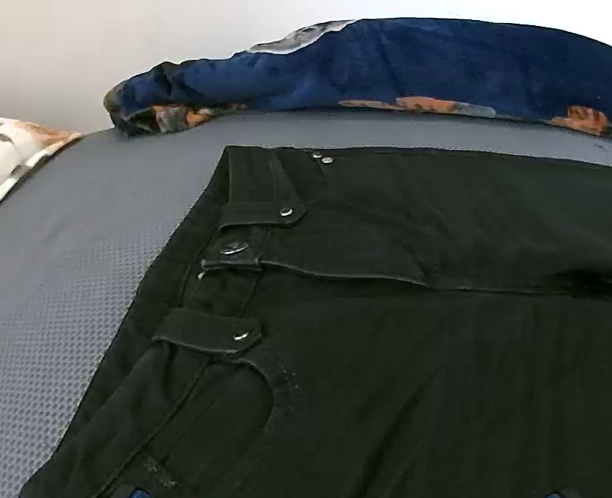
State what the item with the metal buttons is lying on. It is lying on a grey textured surface.
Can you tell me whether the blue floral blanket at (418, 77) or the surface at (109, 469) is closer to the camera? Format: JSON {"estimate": "surface at (109, 469)"}
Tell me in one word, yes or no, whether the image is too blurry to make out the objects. No
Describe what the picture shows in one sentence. A pair of black trousers with metal buttons is laid out on a grey textured surface, with a dark blue patterned fabric behind it.
